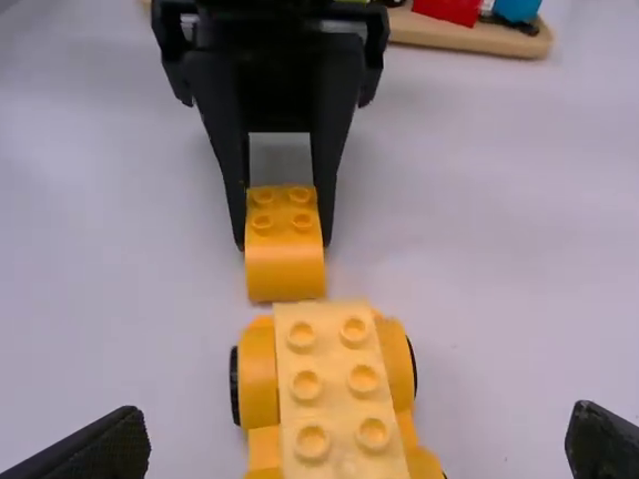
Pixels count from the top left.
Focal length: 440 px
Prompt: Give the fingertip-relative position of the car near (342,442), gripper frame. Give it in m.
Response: 0.004 metres left / 0.017 metres down / 0.011 metres forward

